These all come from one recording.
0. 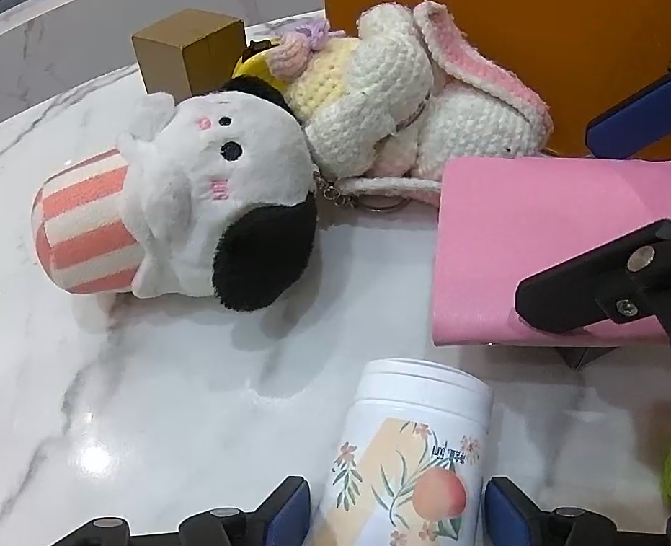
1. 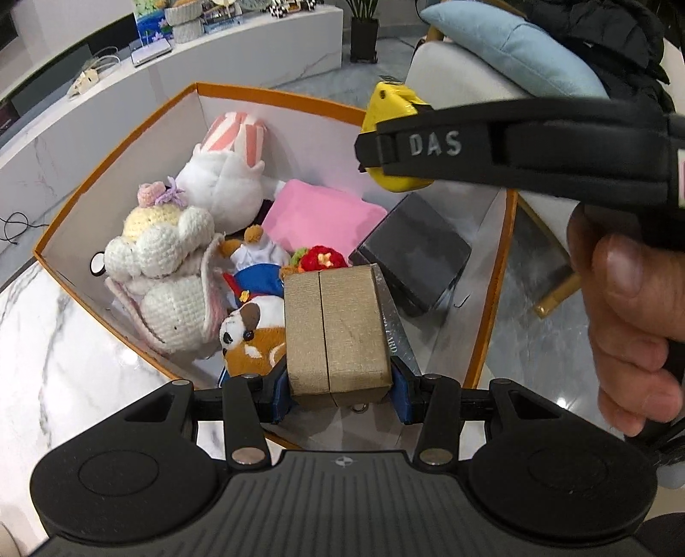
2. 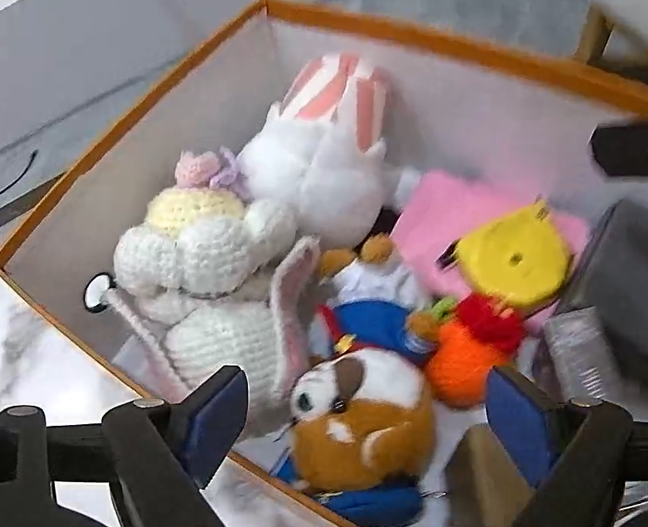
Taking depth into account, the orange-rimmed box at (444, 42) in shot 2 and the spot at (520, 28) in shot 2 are 98 cm apart.
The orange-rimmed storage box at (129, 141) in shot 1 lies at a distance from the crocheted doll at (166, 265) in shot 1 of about 12 cm.
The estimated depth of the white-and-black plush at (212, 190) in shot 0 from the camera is 18 cm.
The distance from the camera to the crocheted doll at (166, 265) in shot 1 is 19 cm.
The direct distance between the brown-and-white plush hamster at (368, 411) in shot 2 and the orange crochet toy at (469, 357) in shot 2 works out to 6 cm.
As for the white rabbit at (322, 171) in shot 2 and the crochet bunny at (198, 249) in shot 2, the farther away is the white rabbit.
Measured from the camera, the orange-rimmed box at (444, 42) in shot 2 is 27 cm away.
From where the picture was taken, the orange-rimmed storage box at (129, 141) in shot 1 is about 20 cm away.
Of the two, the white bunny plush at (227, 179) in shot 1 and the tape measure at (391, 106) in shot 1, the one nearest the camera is the tape measure.
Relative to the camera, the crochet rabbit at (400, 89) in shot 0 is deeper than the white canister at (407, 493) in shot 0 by 7 cm.
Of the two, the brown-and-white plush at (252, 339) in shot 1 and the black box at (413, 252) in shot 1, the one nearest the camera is the brown-and-white plush.
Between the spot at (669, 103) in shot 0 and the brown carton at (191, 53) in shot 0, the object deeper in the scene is the brown carton at (191, 53) in shot 0.
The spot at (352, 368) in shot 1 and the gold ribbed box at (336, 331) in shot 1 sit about 2 cm from each other.
